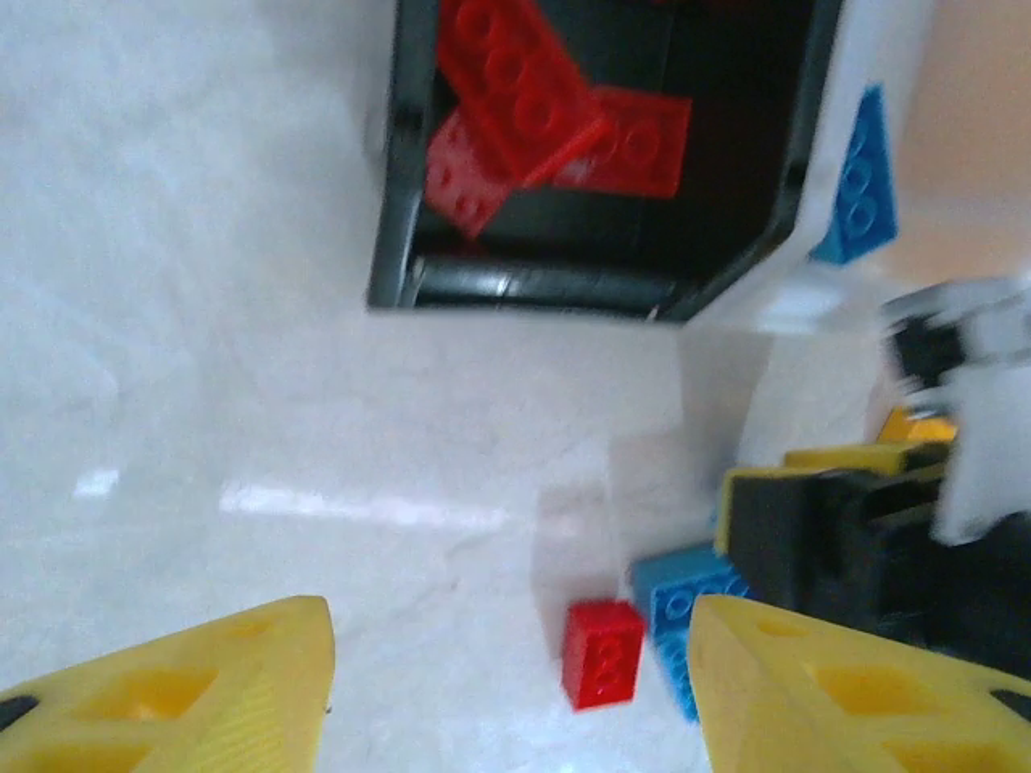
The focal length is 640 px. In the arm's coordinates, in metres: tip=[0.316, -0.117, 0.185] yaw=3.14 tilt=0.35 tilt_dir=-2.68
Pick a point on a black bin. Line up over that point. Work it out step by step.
Black bin: pixel (389, 242)
Spot straight below the gripper: (372, 359)
Error right in the picture ≈ 0.000 m
Error up in the picture ≈ 0.049 m
Picture right, in the arm's axes = (cos(yaw), sin(yaw)) = (cos(3.14), sin(3.14)) = (-1.000, 0.002)
Picture up, in the arm's axes = (-sin(yaw), cos(yaw)) = (-0.002, -1.000)
Move = error right * picture right + error up * picture up = 0.000 * (-1.000, 0.002) + 0.049 * (-0.002, -1.000) = (0.000, -0.049) m
Goal = tip + move = (0.316, -0.117) + (0.000, -0.049) = (0.316, -0.166) m
Distance to move = sqrt(0.000^2 + (-0.049)^2) = 0.049 m
Lined up to begin with (within 0.02 m)? 0.049 >= 0.02, so no
